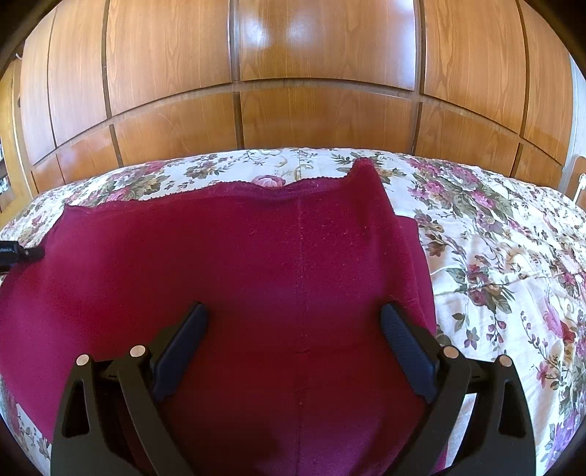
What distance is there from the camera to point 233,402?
0.082 metres

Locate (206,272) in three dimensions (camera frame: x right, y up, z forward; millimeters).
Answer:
(-53, -16, 131)

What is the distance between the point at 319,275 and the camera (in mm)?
126

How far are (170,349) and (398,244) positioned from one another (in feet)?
0.444

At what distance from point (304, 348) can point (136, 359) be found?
0.076 metres

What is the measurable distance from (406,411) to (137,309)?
0.162m

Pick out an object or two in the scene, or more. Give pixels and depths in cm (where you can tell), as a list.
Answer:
- floral bedspread (494, 256)
- dark magenta knit garment (256, 256): 13.6 cm

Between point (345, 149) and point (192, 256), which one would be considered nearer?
point (192, 256)

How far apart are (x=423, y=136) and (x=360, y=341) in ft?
1.690

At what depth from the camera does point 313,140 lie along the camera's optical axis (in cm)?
45.9

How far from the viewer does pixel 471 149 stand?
1.336 ft

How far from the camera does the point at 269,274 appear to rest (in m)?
0.128

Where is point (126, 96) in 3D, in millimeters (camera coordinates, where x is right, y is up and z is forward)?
(-441, 396, 373)

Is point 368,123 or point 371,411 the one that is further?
point 368,123

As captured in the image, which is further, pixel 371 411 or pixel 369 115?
pixel 369 115

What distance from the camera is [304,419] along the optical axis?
0.077 m

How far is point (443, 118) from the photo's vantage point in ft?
1.238

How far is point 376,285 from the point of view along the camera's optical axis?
12.0 cm
